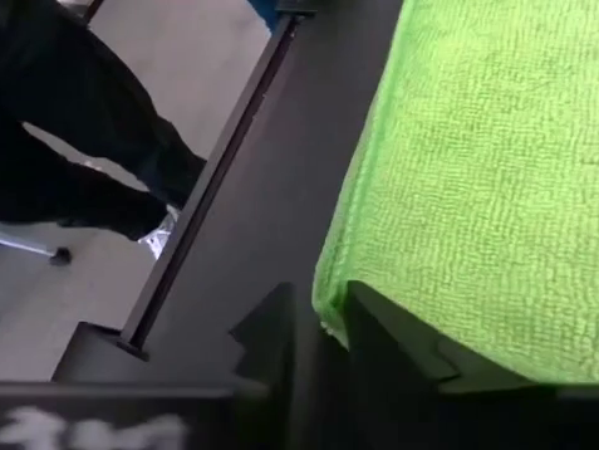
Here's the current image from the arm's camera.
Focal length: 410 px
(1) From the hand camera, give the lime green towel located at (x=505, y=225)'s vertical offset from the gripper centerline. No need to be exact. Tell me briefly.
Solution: Just 13 mm up.
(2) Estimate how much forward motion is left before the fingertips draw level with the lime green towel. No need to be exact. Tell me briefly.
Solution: Estimated 20 mm.
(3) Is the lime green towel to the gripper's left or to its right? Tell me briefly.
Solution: I'm going with right.
